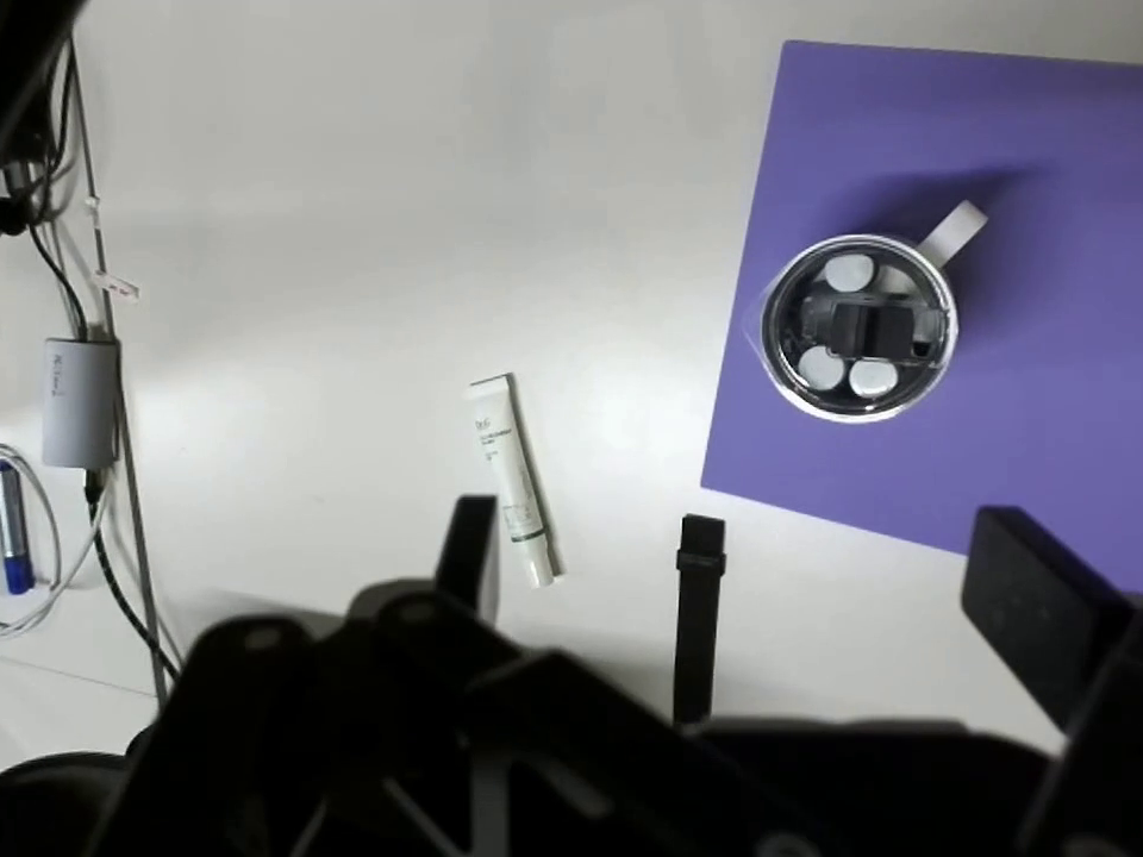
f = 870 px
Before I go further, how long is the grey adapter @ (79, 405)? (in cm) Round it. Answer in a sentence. The longest side of the grey adapter @ (79, 405) is approximately 11 centimeters.
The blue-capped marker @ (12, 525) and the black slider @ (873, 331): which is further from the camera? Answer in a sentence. Of the two, the blue-capped marker @ (12, 525) and the black slider @ (873, 331), the farther is the blue-capped marker.
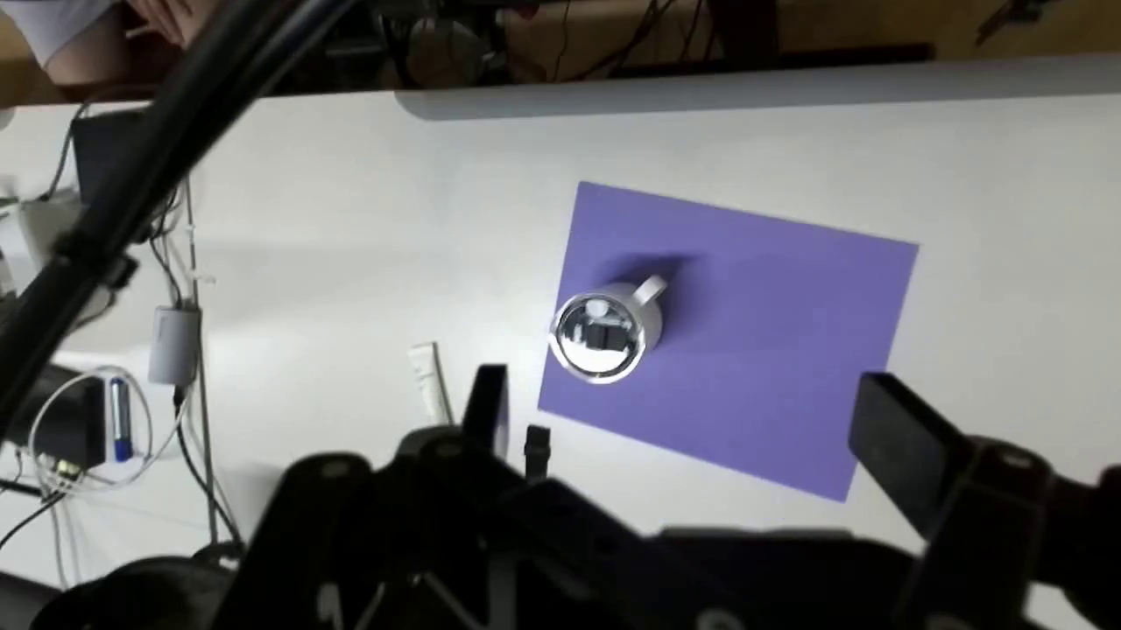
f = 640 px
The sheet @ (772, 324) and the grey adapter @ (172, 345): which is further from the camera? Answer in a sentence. Of the two, the sheet @ (772, 324) and the grey adapter @ (172, 345), the farther is the grey adapter.
